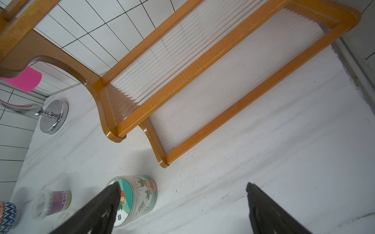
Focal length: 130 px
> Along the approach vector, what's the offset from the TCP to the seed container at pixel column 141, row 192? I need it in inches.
4.5 in.
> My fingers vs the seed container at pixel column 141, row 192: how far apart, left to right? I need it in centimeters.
Best guess: 8.4 cm to the left.
